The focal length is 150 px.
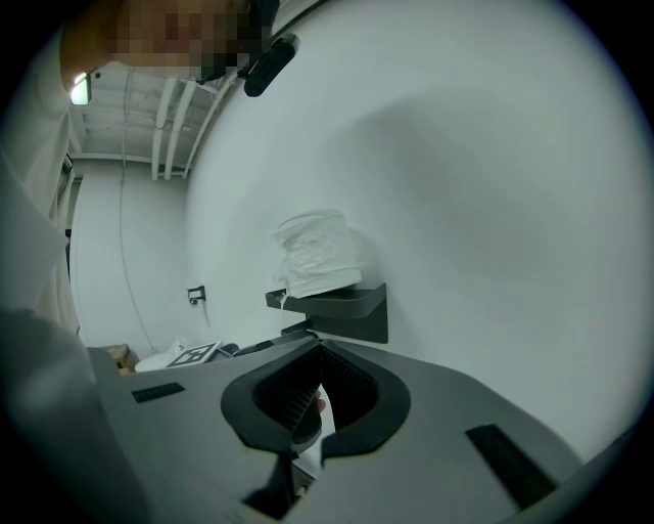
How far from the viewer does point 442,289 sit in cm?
16.5

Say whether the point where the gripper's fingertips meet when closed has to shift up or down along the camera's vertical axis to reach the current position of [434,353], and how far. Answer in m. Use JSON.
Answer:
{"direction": "down", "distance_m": 0.071}

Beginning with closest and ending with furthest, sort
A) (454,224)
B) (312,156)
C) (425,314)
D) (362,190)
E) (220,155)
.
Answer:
(454,224) < (425,314) < (362,190) < (312,156) < (220,155)

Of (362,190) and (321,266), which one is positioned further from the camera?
(362,190)

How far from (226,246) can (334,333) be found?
1.704ft

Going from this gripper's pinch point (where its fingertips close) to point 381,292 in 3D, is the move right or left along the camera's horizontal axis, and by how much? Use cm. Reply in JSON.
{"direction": "right", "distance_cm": 7.9}

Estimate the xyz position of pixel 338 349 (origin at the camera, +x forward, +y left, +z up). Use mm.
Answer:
(89, -8, -54)

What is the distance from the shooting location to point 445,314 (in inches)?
6.42

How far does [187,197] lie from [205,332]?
157.7cm

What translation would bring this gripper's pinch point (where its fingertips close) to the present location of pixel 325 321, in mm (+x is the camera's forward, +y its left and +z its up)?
(167, -5, -55)

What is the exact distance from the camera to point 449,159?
145mm

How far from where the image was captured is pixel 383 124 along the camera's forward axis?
187 mm

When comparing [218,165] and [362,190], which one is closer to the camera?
[362,190]

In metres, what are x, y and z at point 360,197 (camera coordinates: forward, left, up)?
(0.223, -0.052, 0.100)

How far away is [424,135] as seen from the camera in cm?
15.7

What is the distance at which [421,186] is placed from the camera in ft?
0.562

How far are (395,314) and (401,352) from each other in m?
0.059

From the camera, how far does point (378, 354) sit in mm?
80

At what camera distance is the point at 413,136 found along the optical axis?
0.545 ft

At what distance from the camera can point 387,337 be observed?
8.25 inches

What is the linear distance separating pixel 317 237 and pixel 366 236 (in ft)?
0.273

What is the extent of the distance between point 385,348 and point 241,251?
46.5 centimetres

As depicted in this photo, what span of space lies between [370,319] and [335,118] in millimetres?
369

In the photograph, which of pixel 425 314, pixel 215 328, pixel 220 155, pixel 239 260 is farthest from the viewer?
pixel 215 328

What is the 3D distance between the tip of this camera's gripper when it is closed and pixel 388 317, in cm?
14.5

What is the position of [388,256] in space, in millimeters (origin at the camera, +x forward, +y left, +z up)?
(205, -86, 9)

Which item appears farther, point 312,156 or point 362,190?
point 312,156
